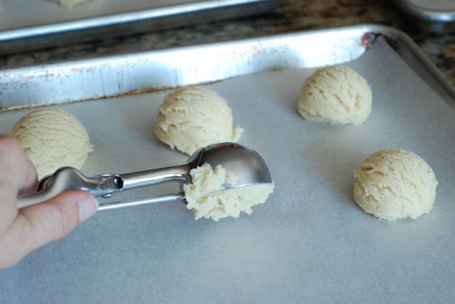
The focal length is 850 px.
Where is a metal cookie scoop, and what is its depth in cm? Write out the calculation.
Pixel: (148, 177)
Endpoints: (18, 199), (263, 160)
Span in pixels = sqrt((263 - 18)^2 + (199 - 160)^2) = 248 px
True span ≈ 14.1 cm
Depth = focal length * true span / span in pixels = 850 * 14.1 / 248 = 48.3 cm
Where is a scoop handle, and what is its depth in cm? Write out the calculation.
Pixel: (103, 184)
Endpoints: (18, 198), (188, 174)
Span in pixels = sqrt((188 - 18)^2 + (198 - 174)^2) = 172 px
True span ≈ 9.1 cm
Depth = focal length * true span / span in pixels = 850 * 9.1 / 172 = 45.0 cm
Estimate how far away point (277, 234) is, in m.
0.500
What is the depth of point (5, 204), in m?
0.390
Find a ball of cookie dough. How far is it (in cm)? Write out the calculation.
Pixel: (195, 119)
Endpoints: (156, 119), (242, 129)
Span in pixels = sqrt((242 - 156)^2 + (129 - 119)^2) = 87 px
True span ≈ 5.6 cm
Depth = focal length * true span / span in pixels = 850 * 5.6 / 87 = 54.7 cm
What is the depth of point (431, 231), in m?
0.503
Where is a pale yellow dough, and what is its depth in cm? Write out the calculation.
Pixel: (221, 198)
Endpoints: (183, 190), (266, 198)
Span in pixels = sqrt((266 - 183)^2 + (198 - 190)^2) = 83 px
True span ≈ 4.9 cm
Depth = focal length * true span / span in pixels = 850 * 4.9 / 83 = 50.2 cm
